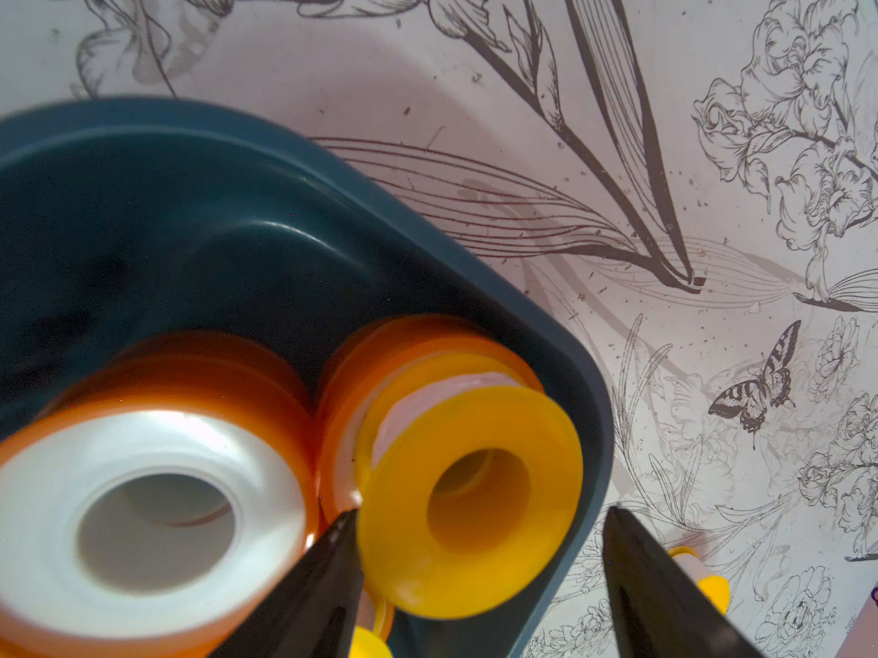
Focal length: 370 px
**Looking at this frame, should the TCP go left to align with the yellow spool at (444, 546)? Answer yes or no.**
yes

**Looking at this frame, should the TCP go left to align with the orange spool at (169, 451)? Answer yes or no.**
yes

